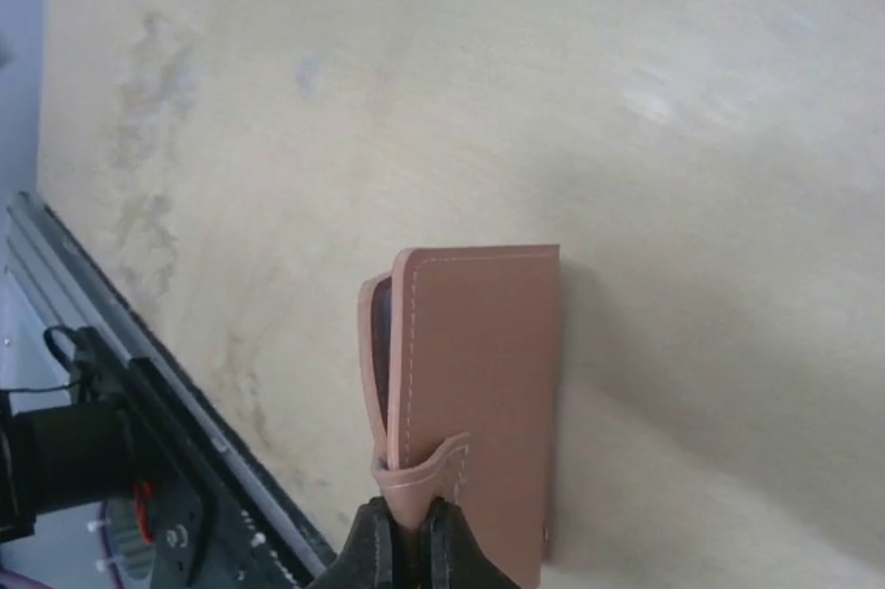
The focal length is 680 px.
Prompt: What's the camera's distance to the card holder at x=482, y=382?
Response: 16.2 cm

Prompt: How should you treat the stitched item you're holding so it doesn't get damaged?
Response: Grip it gently, without creasing it.

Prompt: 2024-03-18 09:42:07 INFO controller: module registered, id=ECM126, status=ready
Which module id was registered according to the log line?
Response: ECM126

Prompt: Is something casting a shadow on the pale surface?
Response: Yes, it is.

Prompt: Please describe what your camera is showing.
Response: A black gripper is pinching the edge of a brownish-pink wallet-like case with pale stitching above a worn beige surface, with a metal rail and black machine parts at the lower left.

